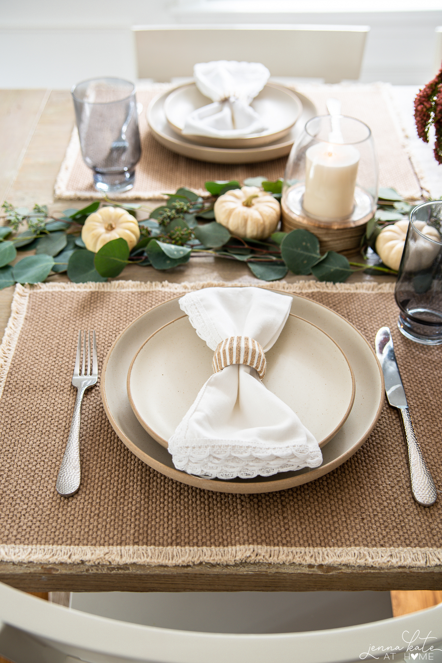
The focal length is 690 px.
Along the depth axis, the spot at pixel (24, 268) lies beyond the white napkin at (240, 395) by 10.3in.
From where the picture was taken, the stacked plate at (291, 374) is about 27.6in away.
Measured from the camera, the silver fork at (73, 438) is 26.5in away.
The camera's distance to the spot at pixel (385, 494) comes out to 25.0in.
As the crow flies, the white napkin at (240, 395) to the silver fork at (73, 438) is 6.8in.
The distance between the lens and the silver knife at (401, 402) is 27.9in.
As the crow flies, the stacked plate at (291, 374) to the silver knife at (401, 402) is 4.6in.
Comparing how far the spot at pixel (16, 520) and the spot at pixel (88, 344) are from the camera, the farther is the spot at pixel (88, 344).
